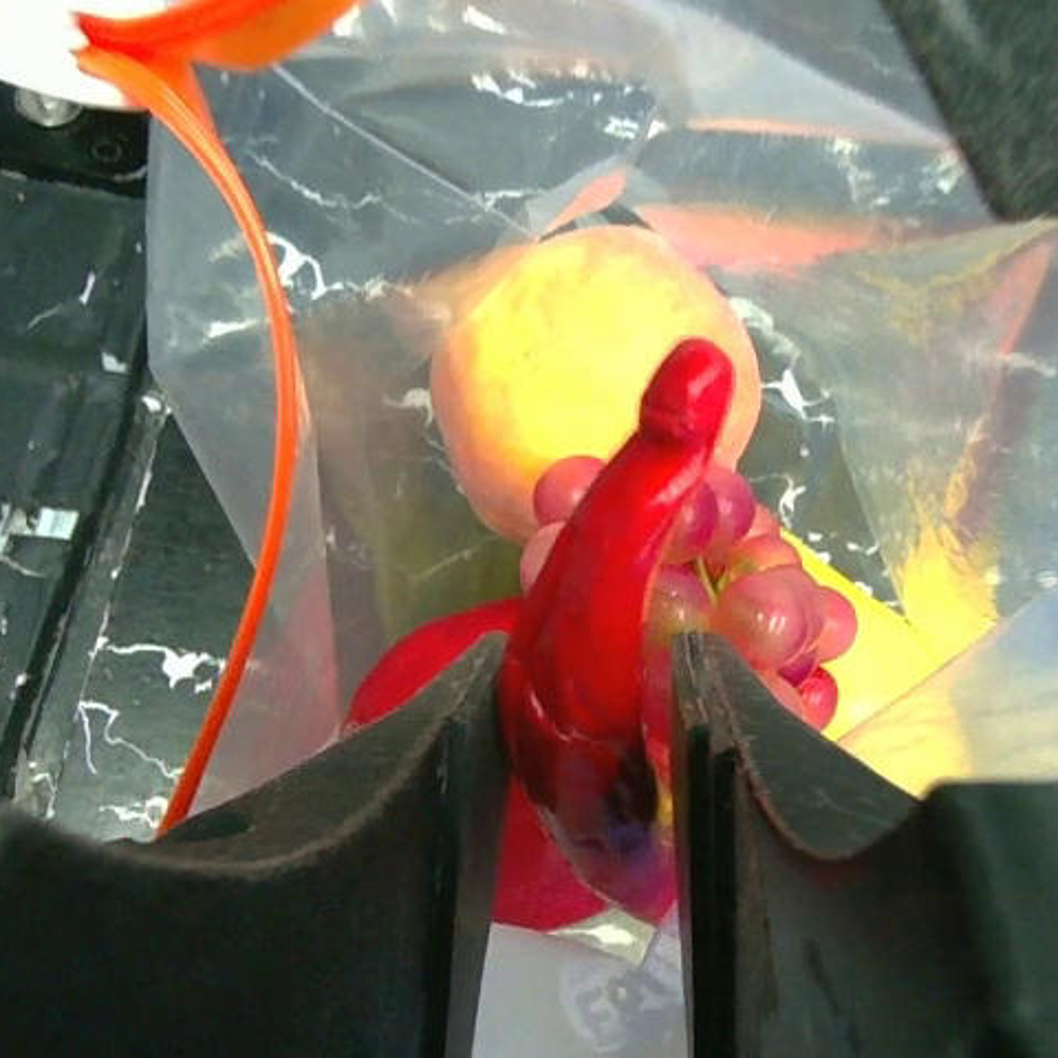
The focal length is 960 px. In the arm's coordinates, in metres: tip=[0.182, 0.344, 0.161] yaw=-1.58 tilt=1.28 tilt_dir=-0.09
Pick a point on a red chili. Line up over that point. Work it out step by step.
Red chili: pixel (618, 552)
Where the gripper would land: (592, 648)
Gap right in the picture ~ -0.003 m
Gap up in the picture ~ 0.003 m
Picture right, in the arm's axes = (cos(yaw), sin(yaw)) = (cos(-1.58), sin(-1.58)) = (-0.009, -1.000)
Picture up, in the arm's axes = (-sin(yaw), cos(yaw)) = (1.000, -0.009)
Move = gap right * picture right + gap up * picture up = -0.003 * (-0.009, -1.000) + 0.003 * (1.000, -0.009) = (0.003, 0.003) m
Target = tip + move = (0.182, 0.344) + (0.003, 0.003) = (0.185, 0.347) m
Length of the move = sqrt(0.003**2 + 0.003**2) = 0.004 m
Lined up before moving (within 0.02 m)? 0.004 < 0.02, so yes
